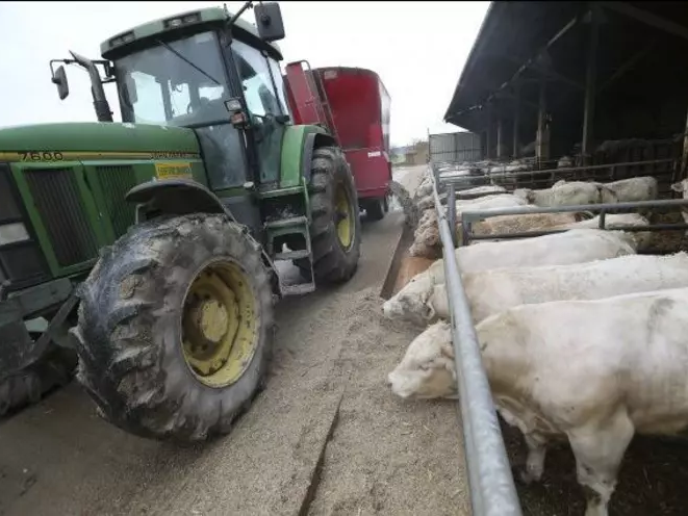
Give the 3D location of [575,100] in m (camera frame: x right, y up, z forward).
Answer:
(2.07, 1.41, 3.62)

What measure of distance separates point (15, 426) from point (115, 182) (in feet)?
5.57

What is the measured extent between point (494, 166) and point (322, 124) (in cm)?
579

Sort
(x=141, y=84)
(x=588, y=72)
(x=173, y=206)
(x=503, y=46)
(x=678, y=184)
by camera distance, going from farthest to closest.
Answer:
(x=141, y=84) → (x=173, y=206) → (x=678, y=184) → (x=588, y=72) → (x=503, y=46)

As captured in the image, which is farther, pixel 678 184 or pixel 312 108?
pixel 312 108

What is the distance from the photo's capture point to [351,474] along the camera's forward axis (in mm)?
2000

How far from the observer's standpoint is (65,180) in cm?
235

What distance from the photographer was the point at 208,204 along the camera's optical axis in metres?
2.86

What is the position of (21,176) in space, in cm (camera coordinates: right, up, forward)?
(-167, 42, 212)

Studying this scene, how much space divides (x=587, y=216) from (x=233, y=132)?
4.05 metres

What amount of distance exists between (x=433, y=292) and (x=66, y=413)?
2711 mm

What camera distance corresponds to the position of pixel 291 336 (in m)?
3.55

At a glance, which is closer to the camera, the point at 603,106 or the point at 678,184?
the point at 678,184

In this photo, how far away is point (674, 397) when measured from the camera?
1184mm

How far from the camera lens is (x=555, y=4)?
2.19 feet

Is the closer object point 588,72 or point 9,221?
point 588,72

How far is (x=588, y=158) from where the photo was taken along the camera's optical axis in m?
5.25

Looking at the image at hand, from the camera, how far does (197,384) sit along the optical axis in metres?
2.13

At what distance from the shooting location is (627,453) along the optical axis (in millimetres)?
1603

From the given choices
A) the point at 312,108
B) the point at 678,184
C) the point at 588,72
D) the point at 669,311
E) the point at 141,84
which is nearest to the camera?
the point at 669,311

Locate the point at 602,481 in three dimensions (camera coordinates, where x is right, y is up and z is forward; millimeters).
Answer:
(988, -854, 1547)

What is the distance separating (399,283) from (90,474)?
11.2ft

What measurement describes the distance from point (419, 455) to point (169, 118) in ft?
10.6
